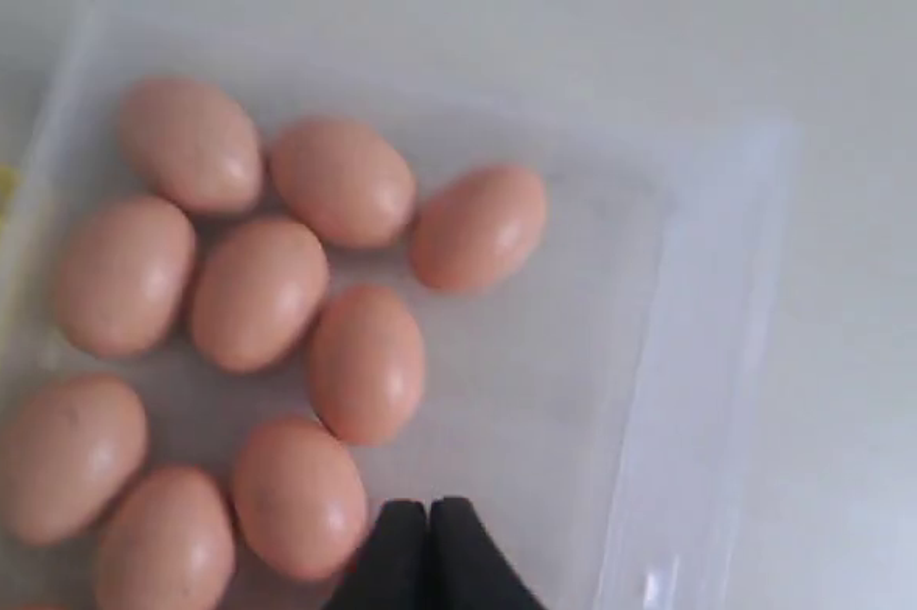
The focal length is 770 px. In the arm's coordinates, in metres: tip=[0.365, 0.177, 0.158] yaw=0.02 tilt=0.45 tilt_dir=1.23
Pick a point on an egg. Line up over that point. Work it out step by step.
Egg: at (298, 498)
Spot straight below the gripper: (345, 471)
Gap right in the picture ~ -0.015 m
Gap up in the picture ~ -0.008 m
Picture right, in the arm's axes = (cos(yaw), sin(yaw)) = (cos(0.02), sin(0.02)) = (1.000, 0.020)
Picture up, in the arm's axes = (-sin(yaw), cos(yaw)) = (-0.020, 1.000)
Move = gap right * picture right + gap up * picture up = -0.015 * (1.000, 0.020) + (-0.008) * (-0.020, 1.000) = (-0.015, -0.008) m
Goal = tip + move = (0.365, 0.177) + (-0.015, -0.008) = (0.350, 0.169) m
Length of the move = sqrt((-0.015)**2 + (-0.008)**2) = 0.017 m
Lined up to begin with (within 0.02 m)? 0.017 < 0.02, so yes
